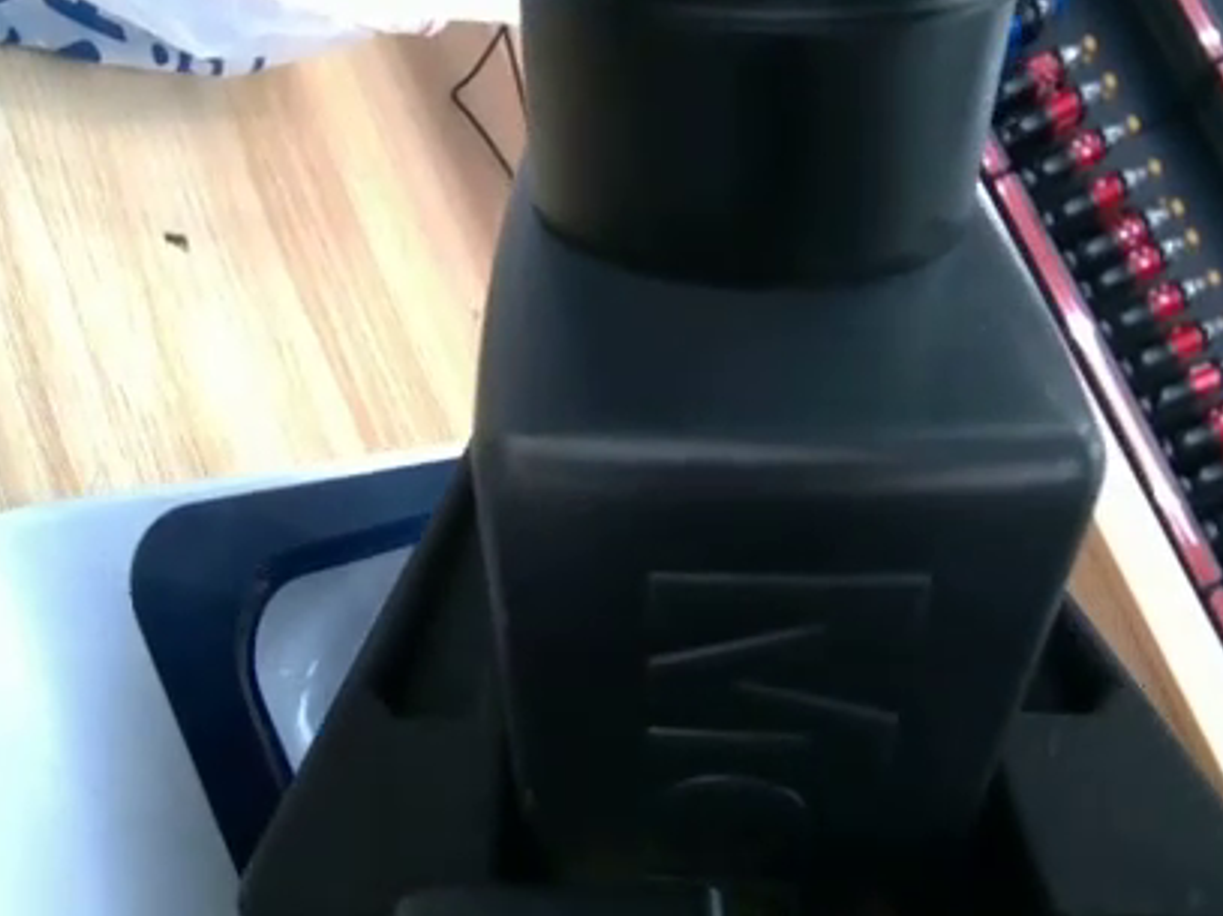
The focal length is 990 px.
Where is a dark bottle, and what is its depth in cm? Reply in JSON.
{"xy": [1068, 103], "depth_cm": 205.0}
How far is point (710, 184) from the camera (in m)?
0.060
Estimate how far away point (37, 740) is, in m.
0.095
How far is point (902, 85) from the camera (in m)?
0.057
